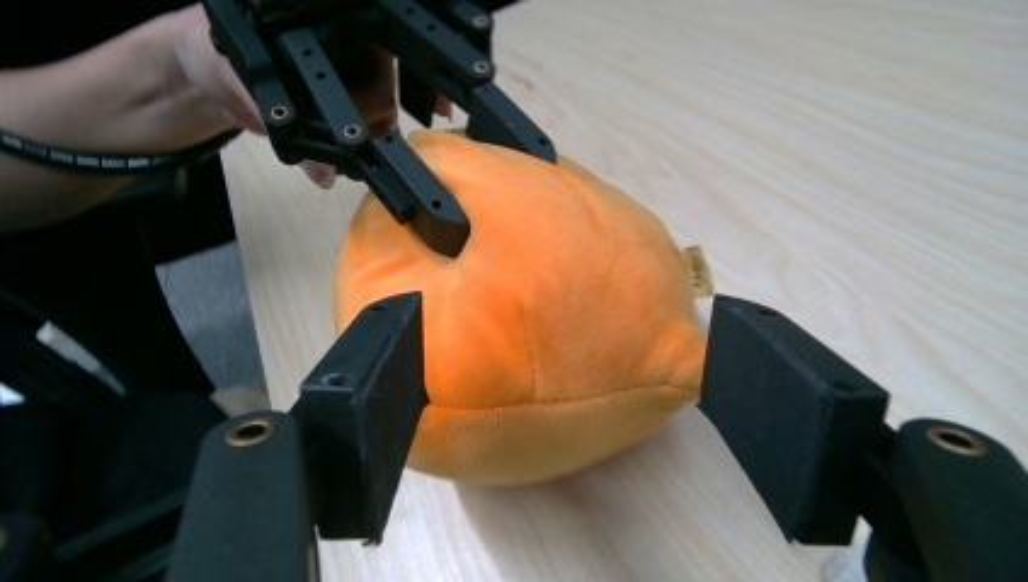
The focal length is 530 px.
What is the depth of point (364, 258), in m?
0.169
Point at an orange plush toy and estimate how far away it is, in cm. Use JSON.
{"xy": [566, 343], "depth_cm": 14.1}
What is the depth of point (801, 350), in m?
0.077
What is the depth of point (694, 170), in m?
0.314
